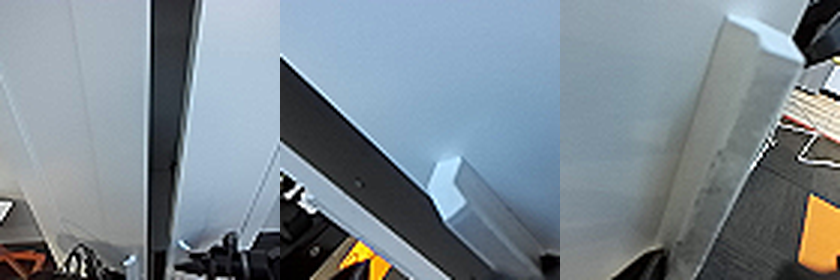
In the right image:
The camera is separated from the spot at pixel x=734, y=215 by 58.9 in.
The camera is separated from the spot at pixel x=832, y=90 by 140.6 in.
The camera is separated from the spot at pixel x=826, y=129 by 107.6 in.
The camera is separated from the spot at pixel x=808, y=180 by 77.5 in.
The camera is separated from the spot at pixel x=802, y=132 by 101.3 in.
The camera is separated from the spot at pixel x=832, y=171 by 85.0 in.
